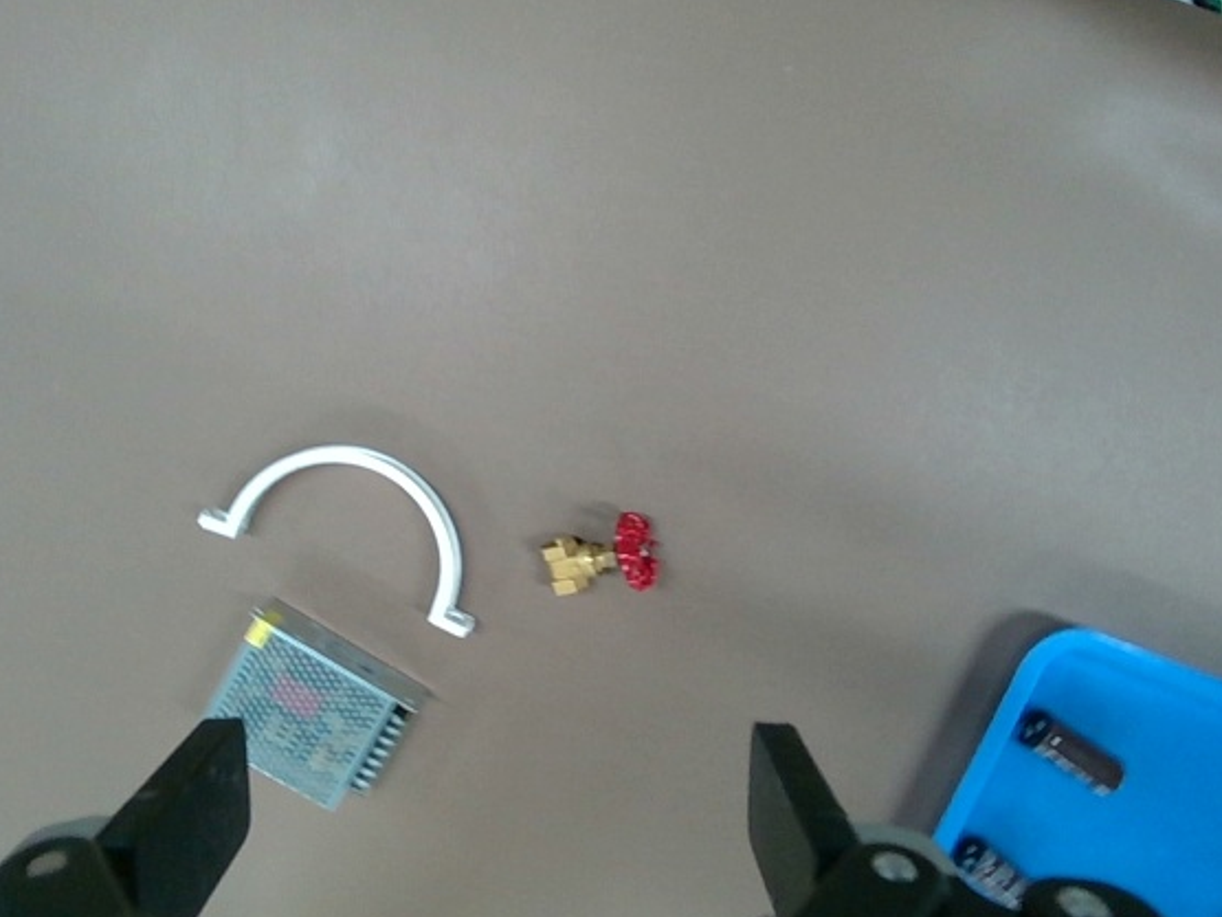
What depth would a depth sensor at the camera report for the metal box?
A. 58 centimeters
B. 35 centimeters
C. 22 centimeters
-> A. 58 centimeters
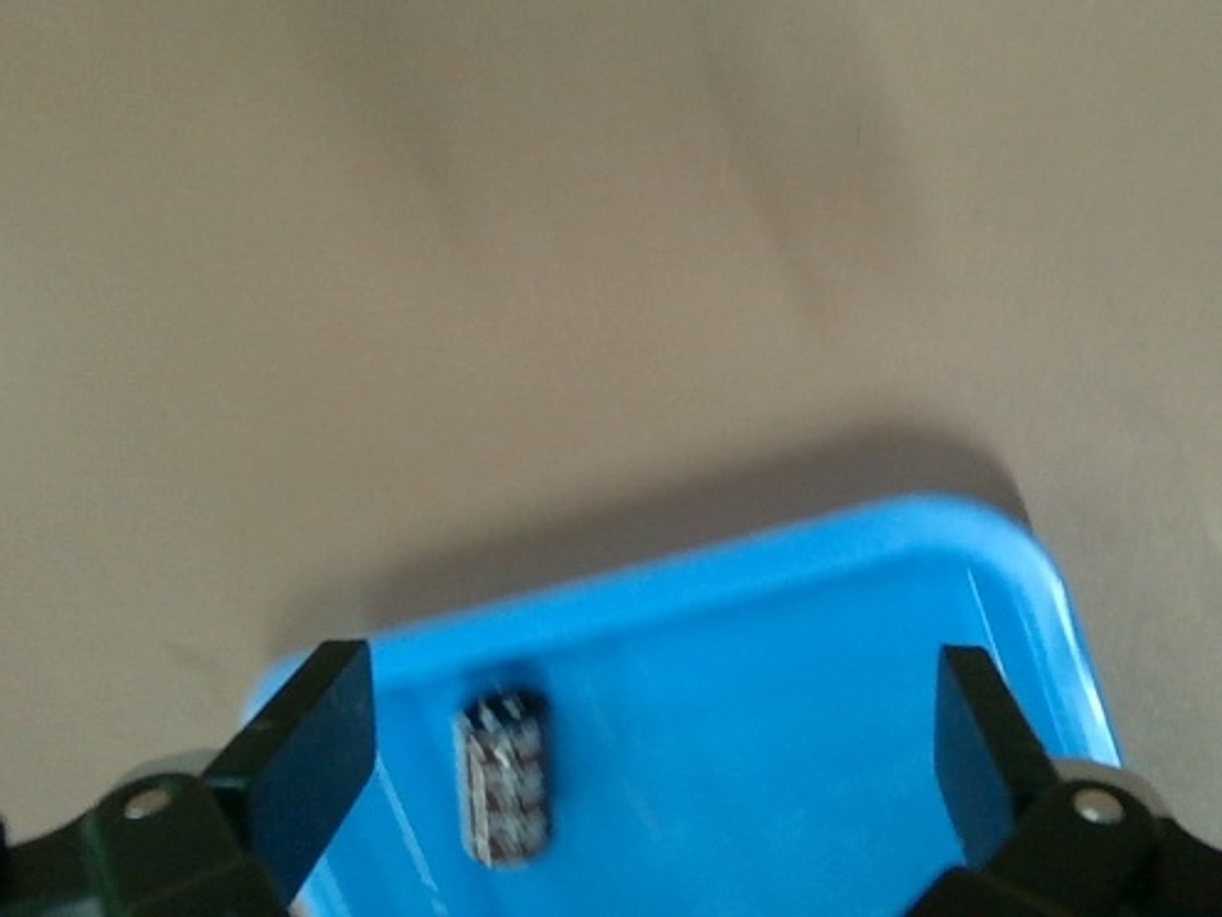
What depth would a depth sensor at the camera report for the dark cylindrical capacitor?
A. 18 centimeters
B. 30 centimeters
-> B. 30 centimeters
